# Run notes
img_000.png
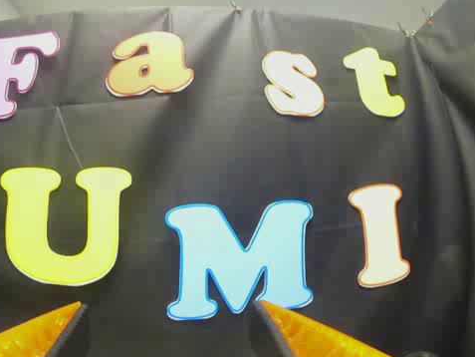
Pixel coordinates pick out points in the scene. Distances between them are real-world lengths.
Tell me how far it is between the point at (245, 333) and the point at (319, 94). 71.1 cm
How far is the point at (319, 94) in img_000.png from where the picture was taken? 85.9 cm
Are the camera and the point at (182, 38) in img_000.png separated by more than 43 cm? Yep
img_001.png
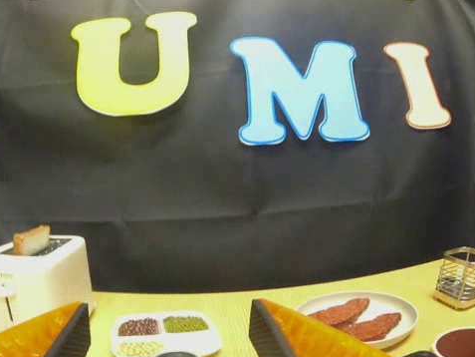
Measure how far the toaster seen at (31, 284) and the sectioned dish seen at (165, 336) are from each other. 20.1 cm
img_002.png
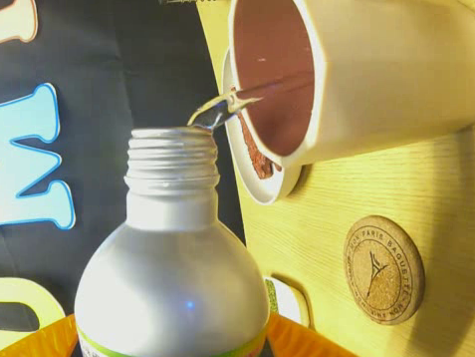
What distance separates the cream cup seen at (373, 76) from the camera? 7.6 cm
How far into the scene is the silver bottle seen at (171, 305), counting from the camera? 8.0 cm
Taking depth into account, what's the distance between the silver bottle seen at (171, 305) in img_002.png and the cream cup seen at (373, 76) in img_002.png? 8.7 cm
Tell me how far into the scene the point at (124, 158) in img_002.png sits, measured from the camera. 59.0 cm
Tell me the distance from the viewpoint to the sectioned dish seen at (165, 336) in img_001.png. 39.5 cm
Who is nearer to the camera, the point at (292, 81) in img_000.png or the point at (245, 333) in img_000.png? The point at (245, 333) in img_000.png
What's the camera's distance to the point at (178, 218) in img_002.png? 9.2 cm
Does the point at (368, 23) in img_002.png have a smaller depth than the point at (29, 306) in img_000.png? Yep
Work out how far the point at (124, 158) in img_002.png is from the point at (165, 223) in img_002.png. 53.7 cm
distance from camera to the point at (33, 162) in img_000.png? 63.4 cm
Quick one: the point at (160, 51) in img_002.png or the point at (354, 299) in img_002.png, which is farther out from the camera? The point at (160, 51) in img_002.png
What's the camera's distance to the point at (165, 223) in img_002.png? 9.2 cm
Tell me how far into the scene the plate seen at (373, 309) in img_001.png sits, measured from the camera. 45.0 cm
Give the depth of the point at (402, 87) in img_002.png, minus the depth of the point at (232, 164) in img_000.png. -65.1 cm
